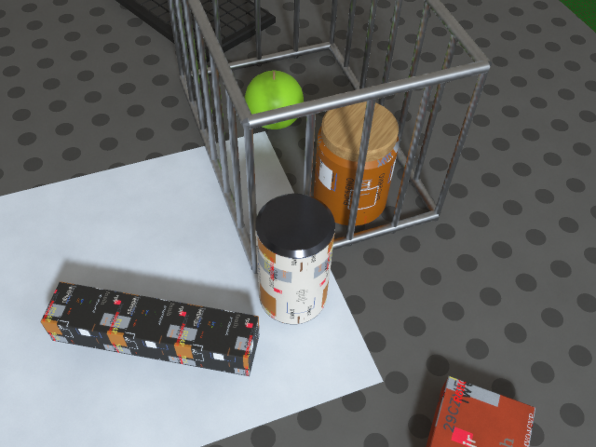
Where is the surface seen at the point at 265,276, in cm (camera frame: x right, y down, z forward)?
(-2.8, 4.5, 54.0)

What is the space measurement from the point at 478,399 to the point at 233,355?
208mm

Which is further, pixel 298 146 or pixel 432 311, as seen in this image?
pixel 298 146

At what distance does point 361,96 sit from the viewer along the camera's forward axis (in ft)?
1.568

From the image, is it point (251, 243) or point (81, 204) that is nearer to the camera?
point (251, 243)

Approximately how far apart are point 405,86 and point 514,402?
0.905 feet

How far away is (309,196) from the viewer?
1.736 feet

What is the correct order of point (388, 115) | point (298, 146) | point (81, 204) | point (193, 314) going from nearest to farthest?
1. point (193, 314)
2. point (388, 115)
3. point (81, 204)
4. point (298, 146)

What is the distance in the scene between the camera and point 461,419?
512mm

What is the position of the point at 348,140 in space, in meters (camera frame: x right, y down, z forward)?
(0.047, -0.077, 0.580)

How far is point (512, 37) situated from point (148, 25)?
0.502 metres

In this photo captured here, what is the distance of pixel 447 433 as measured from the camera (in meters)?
0.505

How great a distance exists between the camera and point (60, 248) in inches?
25.12

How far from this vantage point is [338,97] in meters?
0.474

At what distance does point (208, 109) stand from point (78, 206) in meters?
0.177

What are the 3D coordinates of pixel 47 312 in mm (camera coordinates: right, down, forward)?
(-220, 78, 551)

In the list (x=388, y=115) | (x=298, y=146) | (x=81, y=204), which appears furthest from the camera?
(x=298, y=146)

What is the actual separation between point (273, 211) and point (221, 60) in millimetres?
128

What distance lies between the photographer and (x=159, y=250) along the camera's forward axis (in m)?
0.639

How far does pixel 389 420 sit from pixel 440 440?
5.3cm

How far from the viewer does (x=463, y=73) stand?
1.633 ft

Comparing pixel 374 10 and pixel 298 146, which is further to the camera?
pixel 298 146

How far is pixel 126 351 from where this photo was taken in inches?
22.25
